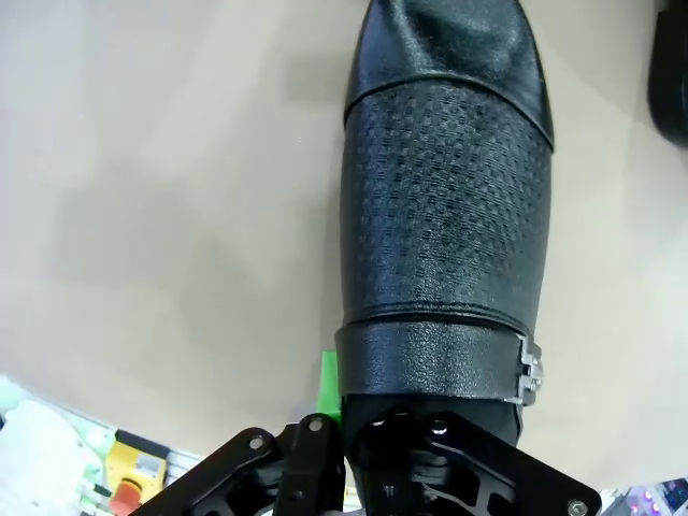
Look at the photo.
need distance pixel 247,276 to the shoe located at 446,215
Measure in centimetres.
11.4cm
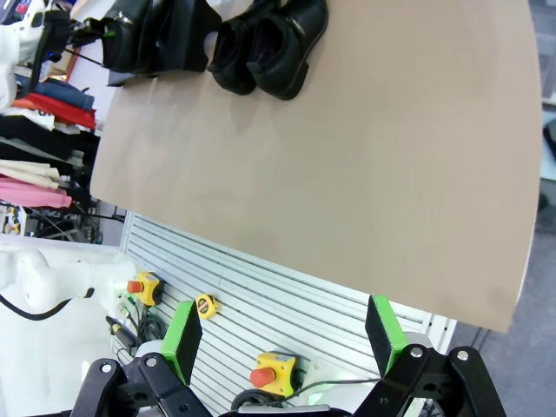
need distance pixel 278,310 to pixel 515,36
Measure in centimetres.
68.3cm
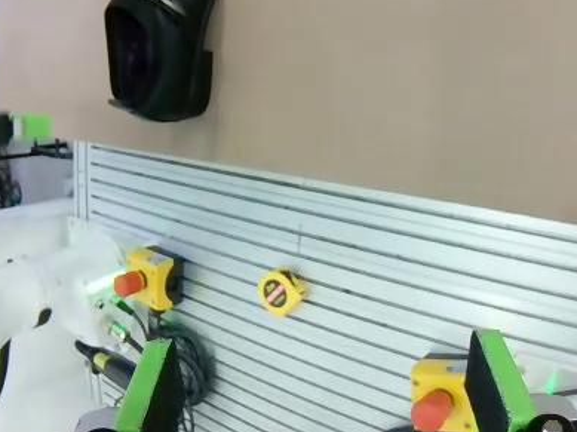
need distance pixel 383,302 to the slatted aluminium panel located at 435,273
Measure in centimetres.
8.0cm
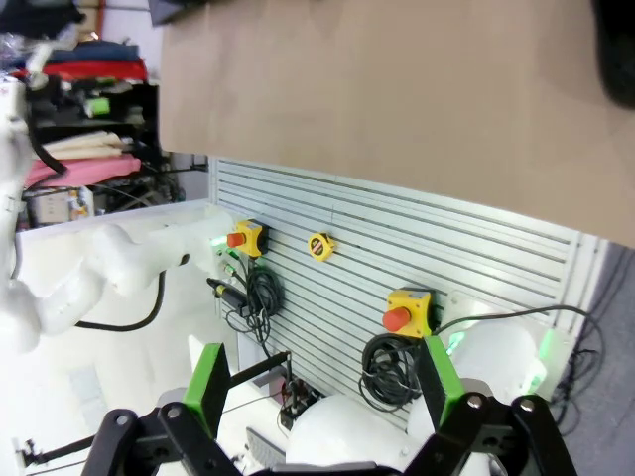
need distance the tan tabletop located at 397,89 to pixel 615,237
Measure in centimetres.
33.8cm
